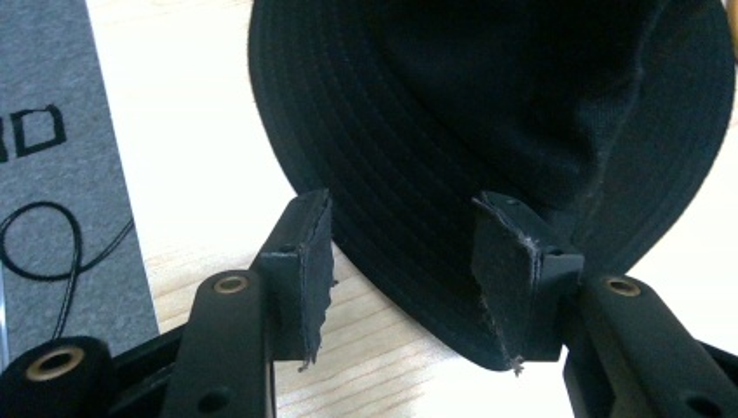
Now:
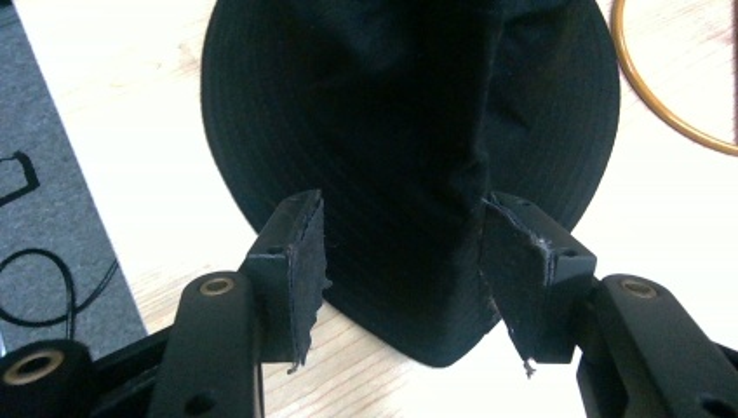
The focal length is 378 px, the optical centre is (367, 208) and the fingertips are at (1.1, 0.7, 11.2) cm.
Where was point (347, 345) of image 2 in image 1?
[379, 329]
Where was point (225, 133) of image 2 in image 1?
[274, 82]
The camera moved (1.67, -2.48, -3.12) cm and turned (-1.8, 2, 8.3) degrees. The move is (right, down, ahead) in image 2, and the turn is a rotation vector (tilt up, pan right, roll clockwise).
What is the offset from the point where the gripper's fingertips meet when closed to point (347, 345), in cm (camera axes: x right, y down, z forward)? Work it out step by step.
Match in image 1: (379, 329)
Lens distortion: small
Corrected for the turn = (379, 329) rotated by (1.8, -2, -8.3) degrees = (382, 314)
Shift in x = 382 - 347 = 35 px
Pixels from centre = 382 - 367 = 15 px
Depth = (focal length × move right - pixels from centre × move ahead) / shift = (378 × 1.67 - 15 × (-3.12)) / 35 = (631.26 - (-46.8)) / 35 = 678.06 / 35 = 19.4 cm
Right of the camera = (x - centre x) × depth / focal length = (347 - 367) × 19.4 / 378 = -1.0 cm
Down from the camera = (y - centre y) × depth / focal length = (345 - 208) × 19.4 / 378 = 7.0 cm
From the fingertips = (right, down, depth) - fingertips = (-1.0, 7.0, 19.4) - (1.1, 0.7, 11.2) = (-2.1, 6.3, 8.2) cm
Between the fingers? no
